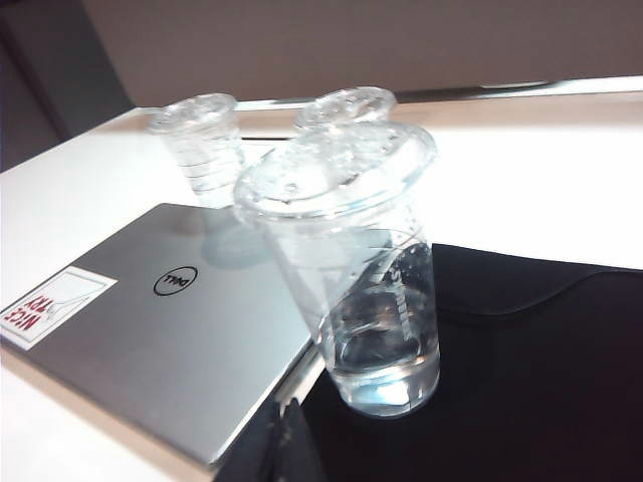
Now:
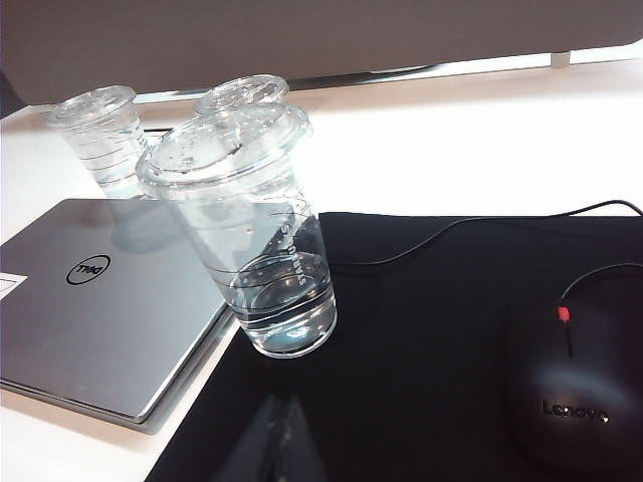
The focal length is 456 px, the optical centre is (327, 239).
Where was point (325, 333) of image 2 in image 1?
[425, 393]
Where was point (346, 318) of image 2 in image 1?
[450, 376]
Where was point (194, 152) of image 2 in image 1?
[298, 177]
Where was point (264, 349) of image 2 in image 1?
[352, 402]
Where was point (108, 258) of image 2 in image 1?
[195, 271]
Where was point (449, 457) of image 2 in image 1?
out of view
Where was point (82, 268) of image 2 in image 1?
[170, 279]
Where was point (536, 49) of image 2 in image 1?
out of view
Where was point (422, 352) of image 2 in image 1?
[550, 441]
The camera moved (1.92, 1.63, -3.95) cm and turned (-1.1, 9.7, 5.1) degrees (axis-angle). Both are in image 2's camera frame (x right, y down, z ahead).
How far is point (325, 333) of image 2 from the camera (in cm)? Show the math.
Same point in image 1: (425, 393)
Lens distortion: small
With the camera's turn undone = (425, 393) rotated by (1.1, -9.7, -5.1) degrees = (359, 374)
Parallax in y = 374 − 333 = 41 px
Pixels from centre = 374 − 239 = 135 px
Depth = (focal length × move down − pixels from centre × move ahead) ÷ parallax = (456 × 1.63 − 135 × (-3.95)) ÷ 41 = (743.28 − (-533.25)) ÷ 41 = 1276.53 ÷ 41 = 31.1 cm
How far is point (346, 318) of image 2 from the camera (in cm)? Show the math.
Same point in image 1: (450, 376)
Lens distortion: small
With the camera's turn undone = (450, 376) rotated by (1.1, -9.7, -5.1) degrees = (380, 355)
Parallax in y = 355 − 318 = 37 px
Pixels from centre = 355 − 239 = 116 px
Depth = (focal length × move down − pixels from centre × move ahead) ÷ parallax = (456 × 1.63 − 116 × (-3.95)) ÷ 37 = (743.28 − (-458.2)) ÷ 37 = 1201.48 ÷ 37 = 32.5 cm
